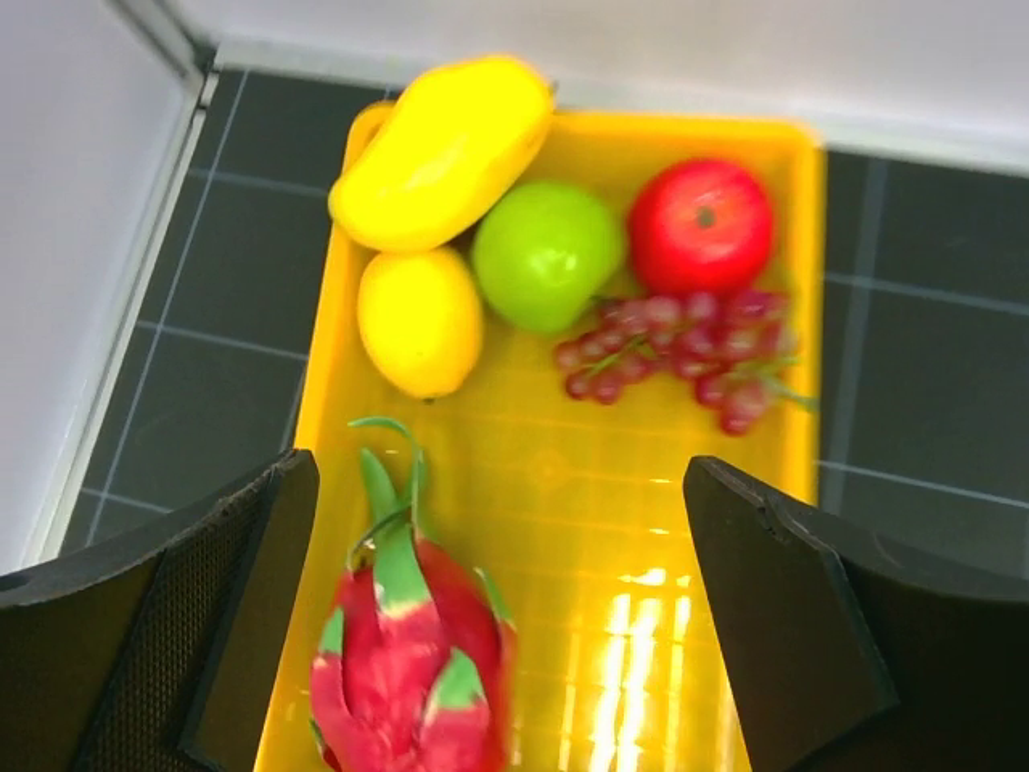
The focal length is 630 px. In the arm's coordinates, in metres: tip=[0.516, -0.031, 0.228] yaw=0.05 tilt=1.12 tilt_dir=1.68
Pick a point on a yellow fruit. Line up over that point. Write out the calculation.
Yellow fruit: at (467, 127)
Where the gripper would land: (547, 511)
Offset right in the picture ≈ -0.029 m
Offset up in the picture ≈ 0.165 m
Picture right, in the arm's axes = (cos(yaw), sin(yaw)) = (cos(0.05), sin(0.05)) = (0.999, 0.050)
Picture up, in the arm's axes = (-sin(yaw), cos(yaw)) = (-0.050, 0.999)
Move = offset right × picture right + offset up × picture up = -0.029 × (0.999, 0.050) + 0.165 × (-0.050, 0.999) = (-0.037, 0.163) m
New position = tip + move = (0.516, -0.031) + (-0.037, 0.163) = (0.479, 0.132) m
Length of the move = √((-0.037)² + 0.163²) = 0.167 m
Already lined up (within 0.02 m)? 0.167 ≥ 0.02, so no
